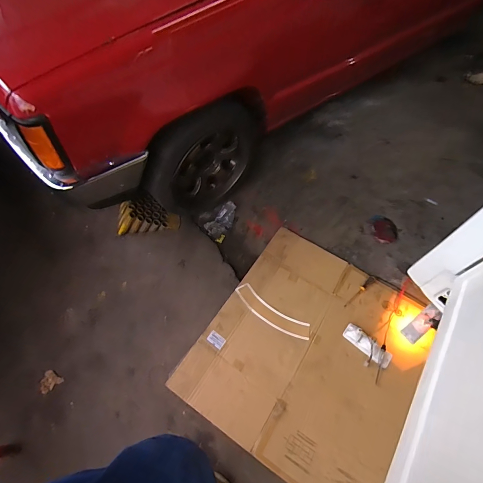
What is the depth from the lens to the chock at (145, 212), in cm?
158.7
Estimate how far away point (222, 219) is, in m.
1.67
